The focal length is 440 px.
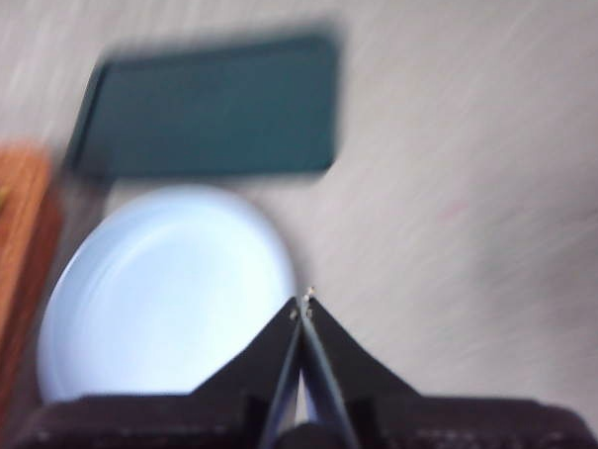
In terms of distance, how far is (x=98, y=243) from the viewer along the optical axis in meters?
0.368

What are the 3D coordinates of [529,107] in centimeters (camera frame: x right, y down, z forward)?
(17.0, -8.7, 32.9)

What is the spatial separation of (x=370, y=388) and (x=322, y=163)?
0.929 ft

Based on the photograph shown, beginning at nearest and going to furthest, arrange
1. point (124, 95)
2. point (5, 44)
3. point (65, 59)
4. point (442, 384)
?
1. point (442, 384)
2. point (124, 95)
3. point (65, 59)
4. point (5, 44)

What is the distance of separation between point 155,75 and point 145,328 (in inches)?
9.80

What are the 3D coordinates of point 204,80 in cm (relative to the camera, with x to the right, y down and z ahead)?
(-9.0, -13.6, 42.2)

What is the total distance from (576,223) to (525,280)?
0.052 m

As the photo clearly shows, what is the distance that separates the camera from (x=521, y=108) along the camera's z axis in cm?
33.1

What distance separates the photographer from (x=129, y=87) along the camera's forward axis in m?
0.451

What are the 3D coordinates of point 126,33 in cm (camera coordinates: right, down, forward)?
(-19.0, -21.0, 49.2)

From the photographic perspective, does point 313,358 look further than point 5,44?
No

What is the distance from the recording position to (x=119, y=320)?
0.360 metres

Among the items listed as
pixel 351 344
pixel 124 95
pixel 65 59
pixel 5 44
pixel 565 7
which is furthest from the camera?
pixel 5 44

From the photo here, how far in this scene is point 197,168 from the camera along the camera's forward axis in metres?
0.390

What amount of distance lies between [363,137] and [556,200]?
14.6 cm

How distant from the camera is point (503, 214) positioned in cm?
30.7

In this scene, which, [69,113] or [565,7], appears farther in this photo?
[69,113]

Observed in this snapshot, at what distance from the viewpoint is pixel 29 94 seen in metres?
0.502

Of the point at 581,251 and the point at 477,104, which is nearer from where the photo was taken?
the point at 581,251

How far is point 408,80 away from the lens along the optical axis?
14.46 inches

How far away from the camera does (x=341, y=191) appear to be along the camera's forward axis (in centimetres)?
34.8

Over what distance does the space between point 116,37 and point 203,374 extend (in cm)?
38.1

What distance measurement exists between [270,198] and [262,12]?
0.668 feet
